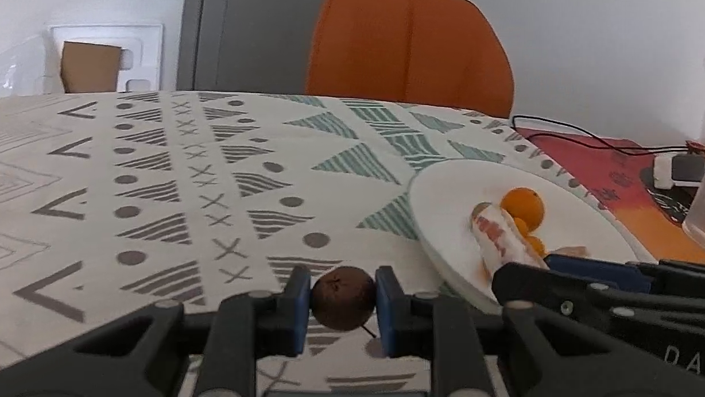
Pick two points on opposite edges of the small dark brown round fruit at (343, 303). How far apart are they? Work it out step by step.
Real size ≈ 2.1 cm
Edge pixels: (343, 266), (343, 331)
Apparent size = 331 - 266 = 65 px
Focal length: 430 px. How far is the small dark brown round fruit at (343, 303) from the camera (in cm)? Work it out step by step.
Depth = focal length · real size / apparent size = 430 · 2.1 / 65 = 13.9 cm
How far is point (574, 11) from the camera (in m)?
0.962
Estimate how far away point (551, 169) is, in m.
0.476
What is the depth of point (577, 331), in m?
0.079
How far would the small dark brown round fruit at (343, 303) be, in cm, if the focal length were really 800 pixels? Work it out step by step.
Depth = focal length · real size / apparent size = 800 · 2.1 / 65 = 25.8 cm
